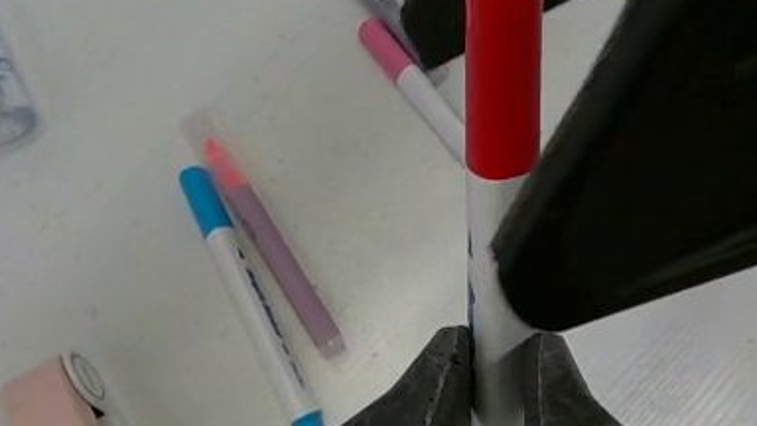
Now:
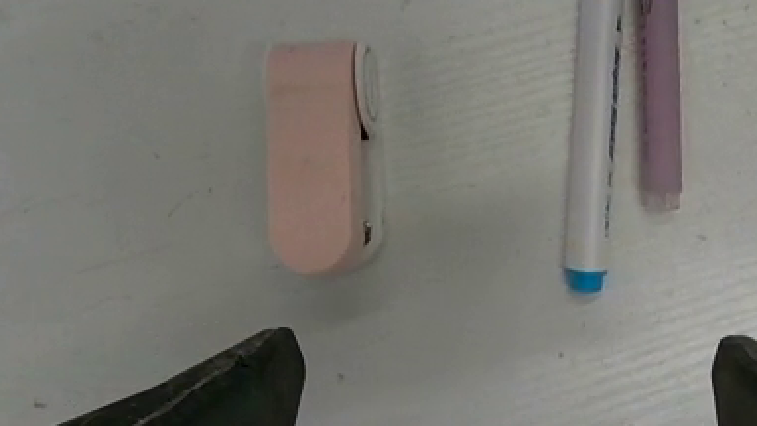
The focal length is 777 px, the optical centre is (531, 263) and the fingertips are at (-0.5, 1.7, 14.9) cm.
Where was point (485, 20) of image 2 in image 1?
[156, 299]
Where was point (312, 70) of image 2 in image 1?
[33, 384]
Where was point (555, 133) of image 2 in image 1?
[240, 342]
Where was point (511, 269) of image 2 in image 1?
out of view
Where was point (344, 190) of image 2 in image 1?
out of view
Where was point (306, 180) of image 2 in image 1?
out of view
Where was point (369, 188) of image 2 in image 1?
out of view
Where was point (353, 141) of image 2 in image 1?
[85, 415]
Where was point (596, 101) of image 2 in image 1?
[249, 307]
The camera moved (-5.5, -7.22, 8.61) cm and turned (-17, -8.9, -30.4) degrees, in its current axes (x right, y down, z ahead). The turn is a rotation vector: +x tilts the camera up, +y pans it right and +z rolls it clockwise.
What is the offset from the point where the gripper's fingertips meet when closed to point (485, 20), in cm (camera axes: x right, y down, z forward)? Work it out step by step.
Match in image 1: (156, 299)
Lens distortion: small
Corrected for the turn = (156, 299) rotated by (17, 8.9, 30.4) degrees = (365, -89)
Parallax in x = 365 - 485 = -120 px
Pixels from centre = 365 - 531 = -166 px
Depth = (focal length * move right - pixels from centre * move ahead) / parallax = (777 * (-5.5) - (-166) * 8.61) / (-120) = (-4273.5 - (-1429.26)) / (-120) = -2844.24 / (-120) = 23.7 cm
Right of the camera = (x - centre x) * depth / focal length = (485 - 531) * 23.7 / 777 = -1.4 cm
Down from the camera = (y - centre y) * depth / focal length = (20 - 263) * 23.7 / 777 = -7.4 cm
From the fingertips = (right, down, depth) - fingertips = (-1.4, -7.4, 23.7) - (-0.5, 1.7, 14.9) = (-0.9, -9.1, 8.8) cm
Would the fingertips close on that exact spot? no
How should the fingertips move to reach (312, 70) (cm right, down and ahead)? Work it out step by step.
Match in image 1: (33, 384)
Lens distortion: small
Corrected for the turn = (33, 384) rotated by (17, 8.9, 30.4) degrees = (233, -68)
Parallax in y = -68 - 70 = -138 px
Pixels from centre = -68 - 263 = -331 px
Depth = (focal length * move down - pixels from centre * move ahead) / parallax = (777 * (-7.22) - (-331) * 8.61) / (-138) = (-5609.94 - (-2849.91)) / (-138) = -2760.03 / (-138) = 20.0 cm
Right of the camera = (x - centre x) * depth / focal length = (312 - 531) * 20.0 / 777 = -5.6 cm
Down from the camera = (y - centre y) * depth / focal length = (70 - 263) * 20.0 / 777 = -5.0 cm
From the fingertips = (right, down, depth) - fingertips = (-5.6, -5.0, 20.0) - (-0.5, 1.7, 14.9) = (-5.1, -6.7, 5.1) cm
Would the fingertips close on that exact spot? no
